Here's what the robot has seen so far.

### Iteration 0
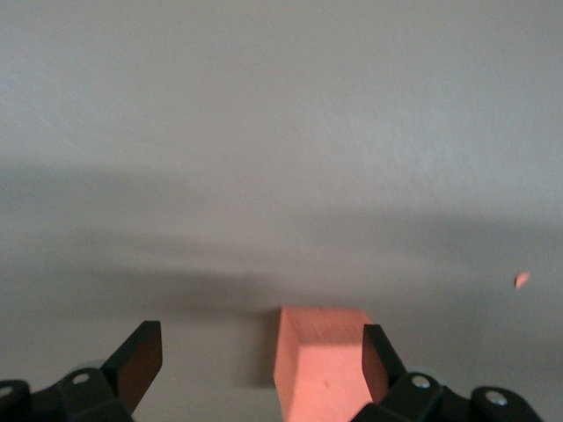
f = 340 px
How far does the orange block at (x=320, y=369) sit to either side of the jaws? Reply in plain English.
Relative to the jaws, the side-to-side position of the orange block at (x=320, y=369) is 3.2 centimeters to the right.
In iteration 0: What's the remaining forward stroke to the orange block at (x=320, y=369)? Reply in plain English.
The approach depth from the fingertips to the orange block at (x=320, y=369) is about 3.3 centimeters.

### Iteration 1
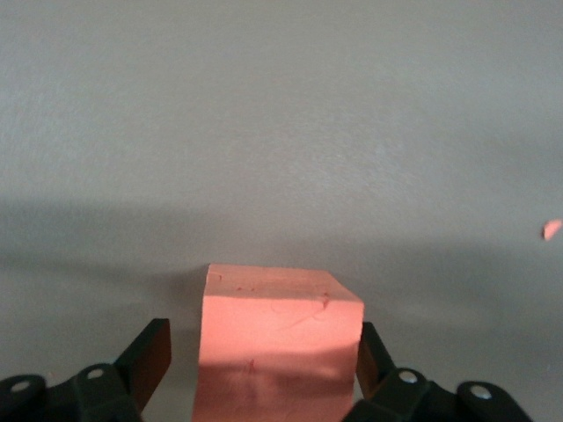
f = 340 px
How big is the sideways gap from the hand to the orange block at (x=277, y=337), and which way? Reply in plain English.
The TCP must translate sideways to align with the orange block at (x=277, y=337), by 0.8 centimeters to the right.
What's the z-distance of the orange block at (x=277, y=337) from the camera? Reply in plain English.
The range from the camera to the orange block at (x=277, y=337) is 12.2 centimeters.

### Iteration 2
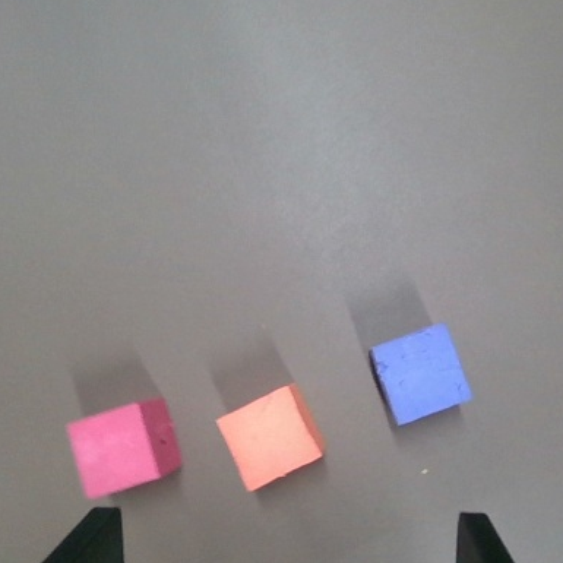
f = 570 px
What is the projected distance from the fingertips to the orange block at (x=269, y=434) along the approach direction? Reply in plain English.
The forward distance from the fingertips along the gripper's pointing direction to the orange block at (x=269, y=434) is 26.1 centimeters.
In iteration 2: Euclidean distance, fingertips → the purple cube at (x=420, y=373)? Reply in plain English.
The gap from the gripper tips to the purple cube at (x=420, y=373) is around 27.6 centimeters.
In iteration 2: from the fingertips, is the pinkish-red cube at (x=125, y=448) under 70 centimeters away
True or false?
True.
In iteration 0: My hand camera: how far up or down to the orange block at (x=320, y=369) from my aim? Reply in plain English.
From the hand camera's perspective, the orange block at (x=320, y=369) is offset from the gripper centerline by 3.2 centimeters down.
